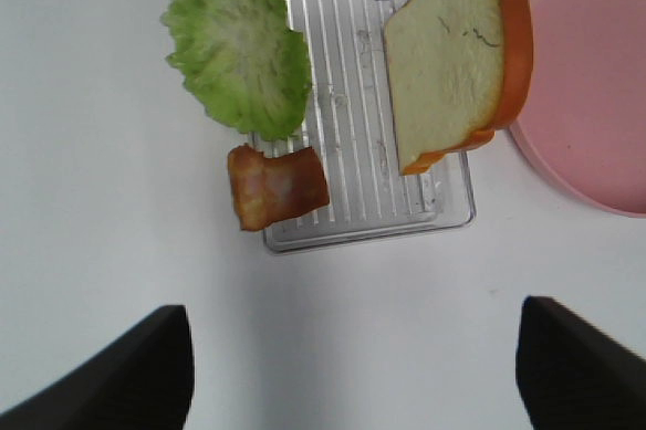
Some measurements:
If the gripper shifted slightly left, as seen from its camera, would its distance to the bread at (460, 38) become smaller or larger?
larger

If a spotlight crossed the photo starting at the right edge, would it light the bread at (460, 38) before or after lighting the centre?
before

